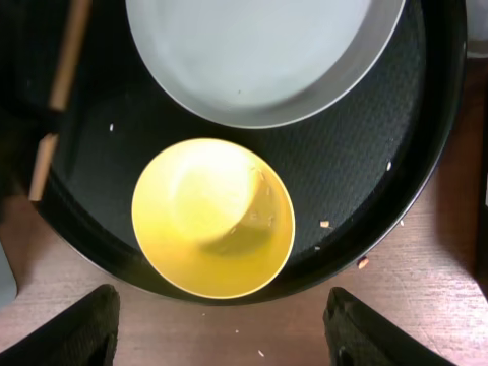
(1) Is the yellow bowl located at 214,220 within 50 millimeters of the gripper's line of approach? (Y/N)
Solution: N.
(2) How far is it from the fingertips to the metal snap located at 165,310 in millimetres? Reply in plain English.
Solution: I can't tell, because I don't see any metal snap.
